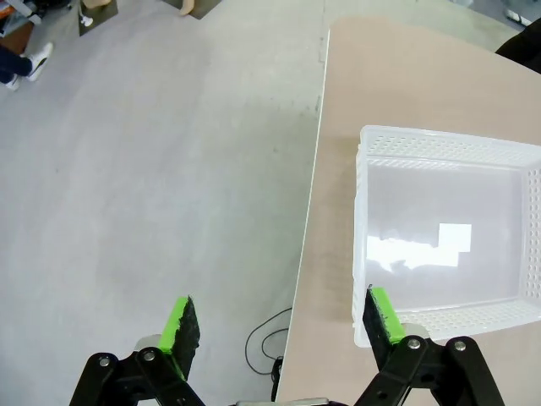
Depth estimate for the basket seen at (439, 137), please. Reply in plain English.

Relative to the camera, the basket seen at (439, 137) sits at a depth of 271 millimetres.

Range to the surface at (469, 249)? Reply in plain English.

From where the picture was taken, the surface at (469, 249) is about 332 millimetres away.

Guess how far the surface at (482, 280) is from the lens. Reply in plain English.

The z-distance from the camera to the surface at (482, 280) is 327 millimetres.

Estimate the camera's range to the surface at (292, 96). Reply in plain English.

The estimated depth of the surface at (292, 96) from the camera is 1229 millimetres.

distance camera the surface at (67, 117)
Reply in plain English.

From the viewpoint of this photo, the surface at (67, 117) is 1297 millimetres away.

Find the distance between the surface at (122, 293) and the camera. Reply in plain English.

Measured from the camera, the surface at (122, 293) is 1212 millimetres away.

